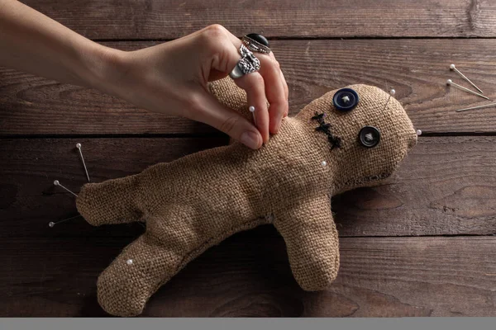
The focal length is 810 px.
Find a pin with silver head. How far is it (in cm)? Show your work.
Location: (465, 89)
Endpoints: (446, 81), (488, 99)
Apparent size = sqrt((488 - 446)^2 + (99 - 81)^2) = 46 px
True size ≈ 3.8 cm
Depth = focal length * true size / apparent size = 810 * 3.8 / 46 = 66.9 cm
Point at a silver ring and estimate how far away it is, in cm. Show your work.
Location: (245, 63)
Endpoints: (235, 78), (252, 53)
Apparent size = sqrt((252 - 235)^2 + (78 - 53)^2) = 30 px
True size ≈ 2.2 cm
Depth = focal length * true size / apparent size = 810 * 2.2 / 30 = 59.4 cm
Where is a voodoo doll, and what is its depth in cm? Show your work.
Location: (250, 191)
Endpoints: (98, 278), (411, 122)
Apparent size = sqrt((411 - 98)^2 + (278 - 122)^2) = 350 px
True size ≈ 26.1 cm
Depth = focal length * true size / apparent size = 810 * 26.1 / 350 = 60.4 cm
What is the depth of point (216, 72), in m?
0.606
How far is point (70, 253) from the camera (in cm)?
64.2
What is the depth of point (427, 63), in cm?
68.8
